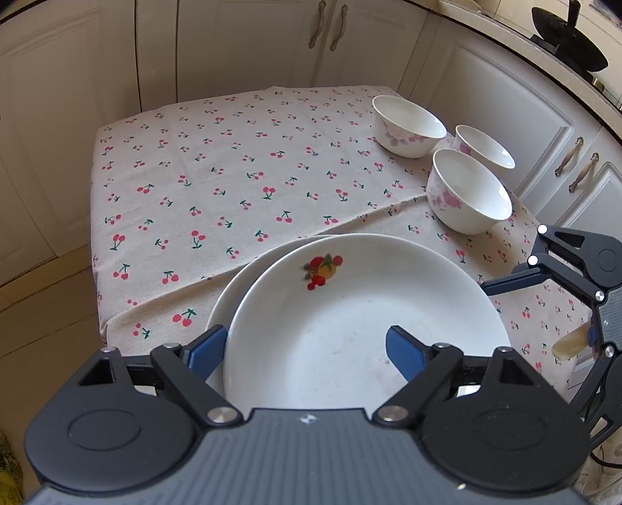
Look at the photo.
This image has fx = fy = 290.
Q1. Along the viewing direction, how far away is point x=539, y=370?
A1. 20.9 cm or so.

Q2. Which sits closer to the camera, point x=359, y=286 or point x=373, y=133, in this frame?
A2. Point x=359, y=286, I think.

Q3. distance point x=438, y=238 and point x=359, y=286
A3. It's about 14.7 cm.

Q4. does point x=130, y=249 exceed 30 cm in distance from the camera
Yes or no?
A4. No

Q5. What distance separates point x=432, y=190 from the camera?
A5. Estimated at 28.9 cm.

Q6. What's the spatial distance between point x=130, y=249 and point x=432, y=190?
A6. Straight line: 30.2 cm.

Q7. As seen in the photo, which lies farther from the camera: point x=117, y=361 or point x=438, y=238?
A7. Point x=438, y=238 is further away.

